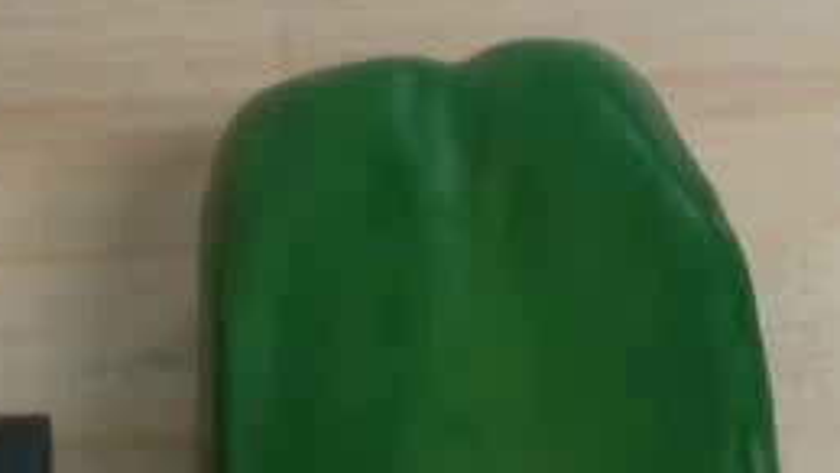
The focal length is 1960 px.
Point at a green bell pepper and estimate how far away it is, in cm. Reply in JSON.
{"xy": [494, 455], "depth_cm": 20.1}
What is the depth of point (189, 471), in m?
0.26
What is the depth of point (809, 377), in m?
0.26
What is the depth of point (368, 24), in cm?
28.1
